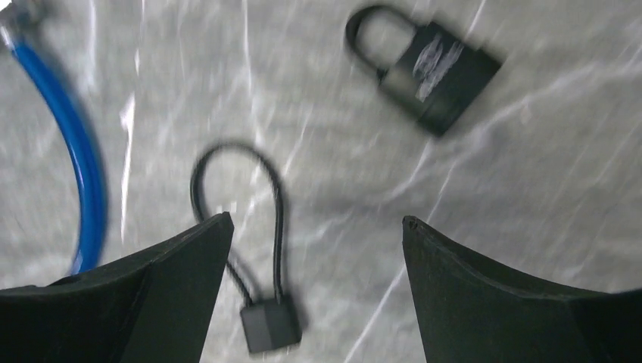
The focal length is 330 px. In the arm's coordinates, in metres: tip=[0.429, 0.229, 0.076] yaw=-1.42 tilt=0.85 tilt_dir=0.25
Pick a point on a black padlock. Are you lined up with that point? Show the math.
Black padlock: pixel (435, 81)
Where the gripper would land, going straight down: (330, 205)
Gap right in the image ≈ 0.062 m
Gap up in the image ≈ 0.073 m
Image right, in the arm's axes = (cos(yaw), sin(yaw)) = (cos(-1.42), sin(-1.42)) = (0.150, -0.989)
Image up, in the arm's axes = (-sin(yaw), cos(yaw)) = (0.989, 0.150)
Move = gap right × image right + gap up × image up = 0.062 × (0.150, -0.989) + 0.073 × (0.989, 0.150) = (0.081, -0.050) m
New position = tip + move = (0.429, 0.229) + (0.081, -0.050) = (0.510, 0.179) m
Distance to move = √(0.081² + (-0.050)²) = 0.095 m
Lined up (within 0.02 m)? 0.095 ≥ 0.02, so no
